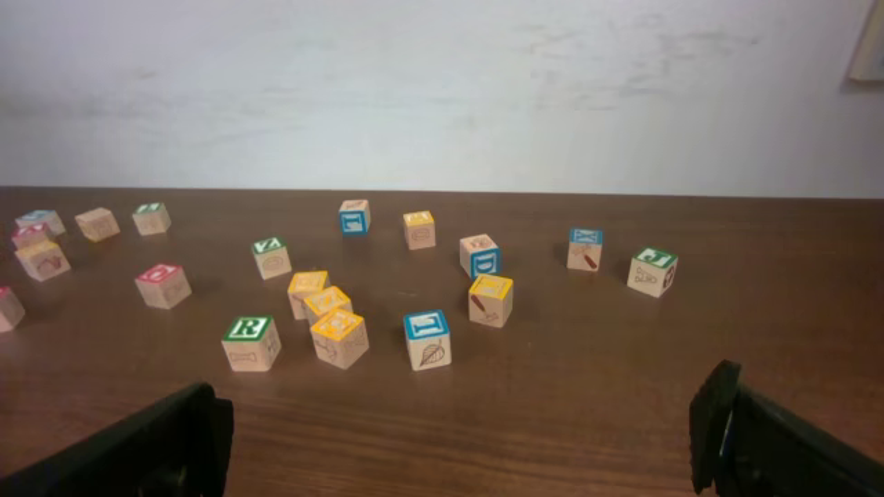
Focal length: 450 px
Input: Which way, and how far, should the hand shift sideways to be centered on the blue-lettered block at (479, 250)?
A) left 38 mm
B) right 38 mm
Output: B)
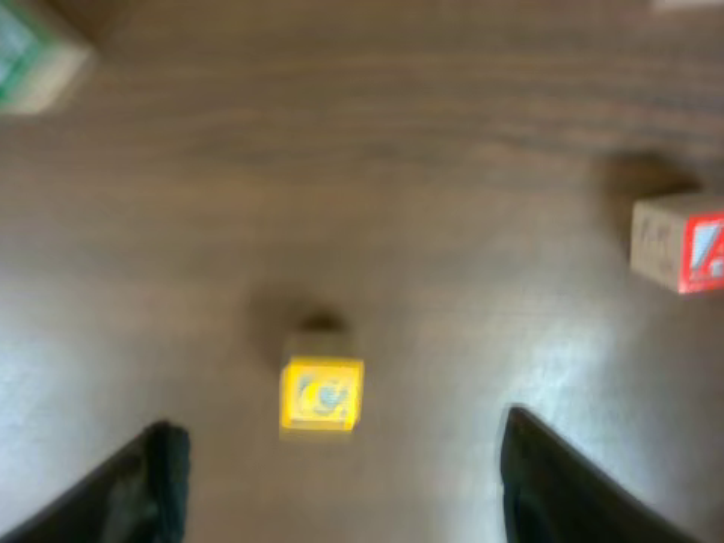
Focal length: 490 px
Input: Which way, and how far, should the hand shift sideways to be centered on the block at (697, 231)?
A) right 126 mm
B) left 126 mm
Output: A)
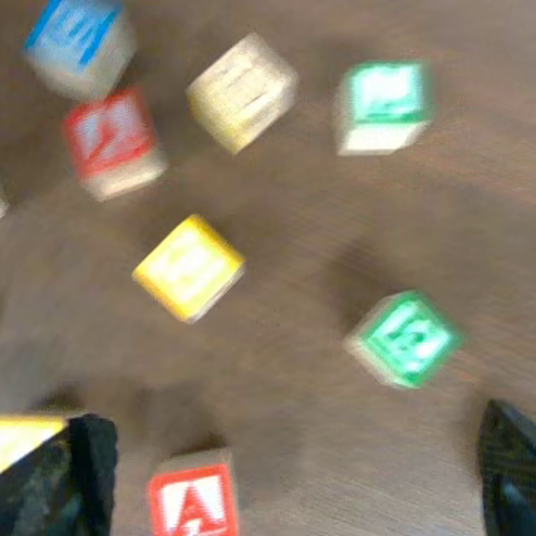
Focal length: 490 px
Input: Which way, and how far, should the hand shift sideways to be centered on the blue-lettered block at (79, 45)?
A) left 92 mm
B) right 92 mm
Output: A)
